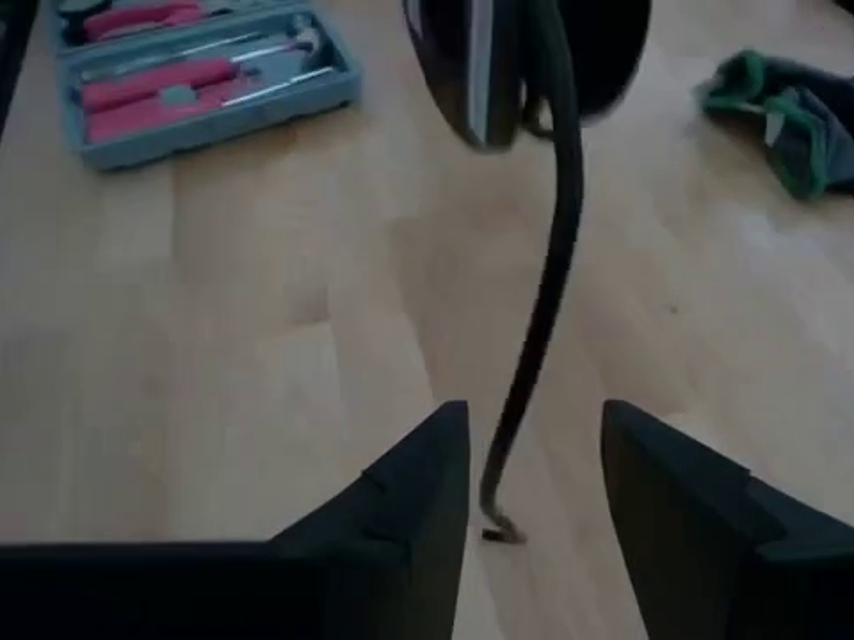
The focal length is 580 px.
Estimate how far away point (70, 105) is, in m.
0.403
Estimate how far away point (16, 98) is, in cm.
44.7
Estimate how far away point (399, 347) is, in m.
0.318
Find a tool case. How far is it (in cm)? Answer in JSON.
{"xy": [187, 72], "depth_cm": 43.8}
